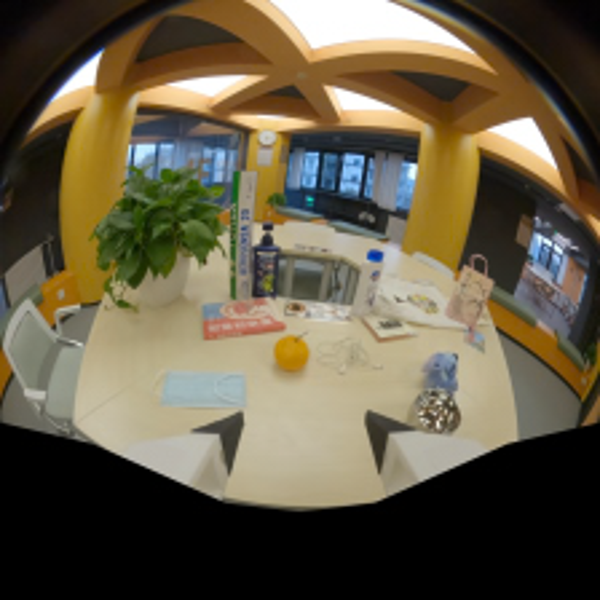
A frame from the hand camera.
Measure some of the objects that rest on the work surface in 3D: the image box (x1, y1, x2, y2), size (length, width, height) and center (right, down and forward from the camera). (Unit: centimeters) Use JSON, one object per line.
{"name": "orange fruit", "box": [273, 335, 311, 372], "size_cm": [6.0, 5.6, 6.2], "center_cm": [-1.9, 11.9, 47.4]}

